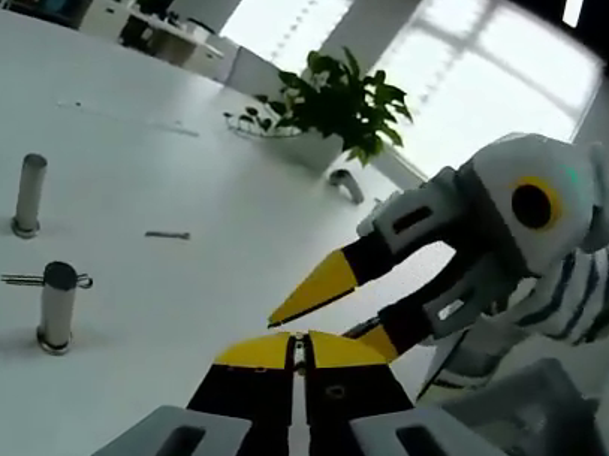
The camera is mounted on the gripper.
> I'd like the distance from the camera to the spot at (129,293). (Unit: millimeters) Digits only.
220
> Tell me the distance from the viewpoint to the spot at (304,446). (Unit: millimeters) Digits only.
201
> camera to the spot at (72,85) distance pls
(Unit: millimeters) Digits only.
395
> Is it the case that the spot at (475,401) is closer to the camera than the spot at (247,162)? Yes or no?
Yes
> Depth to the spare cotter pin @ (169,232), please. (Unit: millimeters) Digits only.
311
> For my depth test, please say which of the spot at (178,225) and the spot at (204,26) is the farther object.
spot at (204,26)
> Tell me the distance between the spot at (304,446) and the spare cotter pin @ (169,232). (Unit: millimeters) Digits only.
242
